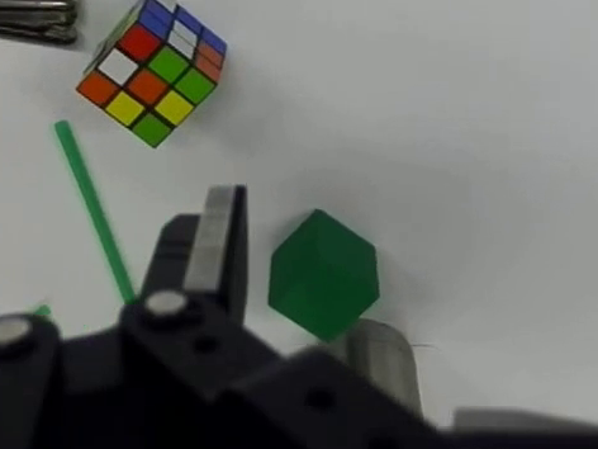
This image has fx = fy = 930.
Relative to the camera, the green cube at (326, 269) sits at a depth of 0.55 m.
The green cube at (326, 269) measures 0.07 m across.
